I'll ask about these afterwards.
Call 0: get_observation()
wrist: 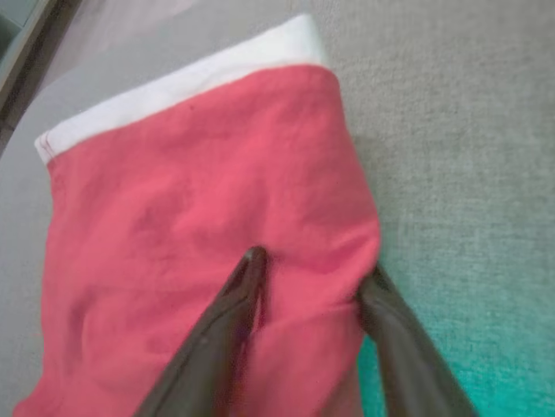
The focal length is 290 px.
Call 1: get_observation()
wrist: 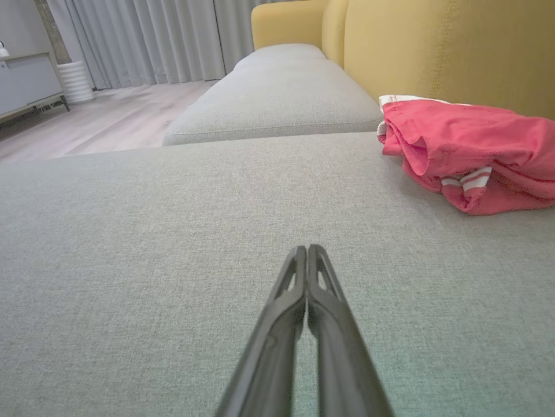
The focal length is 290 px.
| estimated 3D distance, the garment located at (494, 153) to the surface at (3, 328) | 0.370 metres. |
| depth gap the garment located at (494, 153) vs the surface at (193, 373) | 0.046 metres. |
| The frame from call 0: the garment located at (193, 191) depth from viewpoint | 0.111 metres. |
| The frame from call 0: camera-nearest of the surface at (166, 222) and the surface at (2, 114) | The surface at (166, 222). |
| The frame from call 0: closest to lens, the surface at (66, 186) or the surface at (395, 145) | The surface at (395, 145). |
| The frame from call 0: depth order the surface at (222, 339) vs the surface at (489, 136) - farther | The surface at (489, 136). |
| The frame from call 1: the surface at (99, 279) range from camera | 0.217 metres. |
